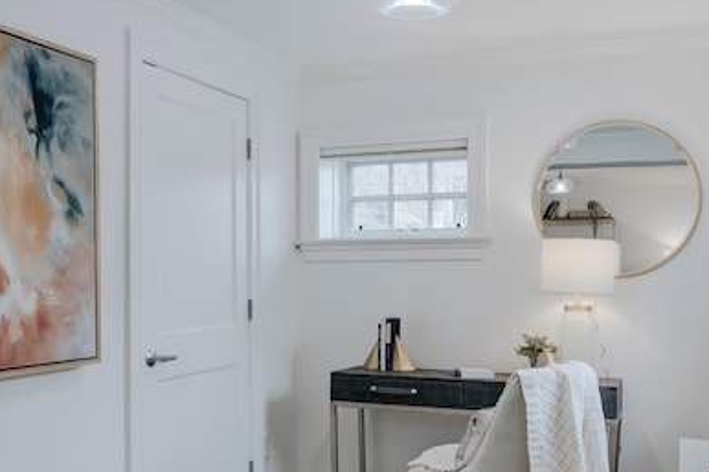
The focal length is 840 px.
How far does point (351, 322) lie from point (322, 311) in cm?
18

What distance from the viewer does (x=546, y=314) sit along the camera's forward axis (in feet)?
13.3

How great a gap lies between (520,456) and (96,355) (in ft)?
5.13

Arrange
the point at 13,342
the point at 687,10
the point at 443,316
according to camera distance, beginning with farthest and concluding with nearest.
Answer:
the point at 443,316, the point at 687,10, the point at 13,342

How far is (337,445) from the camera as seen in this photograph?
13.5 feet

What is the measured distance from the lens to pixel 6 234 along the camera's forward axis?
2.54 meters

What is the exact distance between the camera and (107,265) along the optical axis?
3.06m

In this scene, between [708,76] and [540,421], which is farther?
[708,76]

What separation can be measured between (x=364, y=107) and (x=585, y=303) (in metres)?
1.50

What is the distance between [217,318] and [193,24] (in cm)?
129

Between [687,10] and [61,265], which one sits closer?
[61,265]

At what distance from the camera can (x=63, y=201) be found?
279 cm

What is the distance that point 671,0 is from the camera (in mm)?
3462

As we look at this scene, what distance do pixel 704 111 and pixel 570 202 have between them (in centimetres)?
70

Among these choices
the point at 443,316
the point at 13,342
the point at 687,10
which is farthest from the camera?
the point at 443,316

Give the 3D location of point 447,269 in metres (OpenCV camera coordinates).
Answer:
(0.46, 0.17, 4.23)

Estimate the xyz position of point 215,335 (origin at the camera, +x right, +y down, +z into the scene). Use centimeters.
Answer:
(-63, 45, 376)

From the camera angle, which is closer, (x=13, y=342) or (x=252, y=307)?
(x=13, y=342)

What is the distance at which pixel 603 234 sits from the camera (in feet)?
13.0

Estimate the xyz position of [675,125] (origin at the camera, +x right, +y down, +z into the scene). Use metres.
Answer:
(1.44, -0.50, 3.89)

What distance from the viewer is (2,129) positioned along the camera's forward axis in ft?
8.34

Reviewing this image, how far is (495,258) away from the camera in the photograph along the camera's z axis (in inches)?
163

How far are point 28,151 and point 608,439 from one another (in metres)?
2.65
